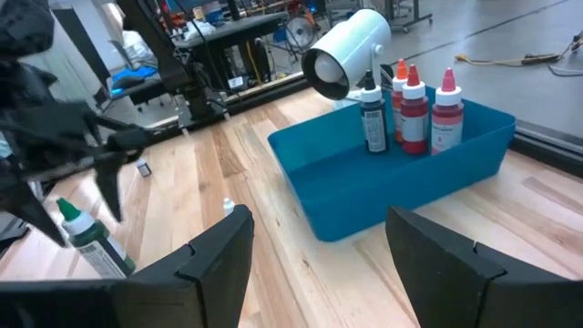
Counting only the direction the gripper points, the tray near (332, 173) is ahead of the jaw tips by 30 cm.
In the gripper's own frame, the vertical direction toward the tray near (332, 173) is down.
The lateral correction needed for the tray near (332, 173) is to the right.
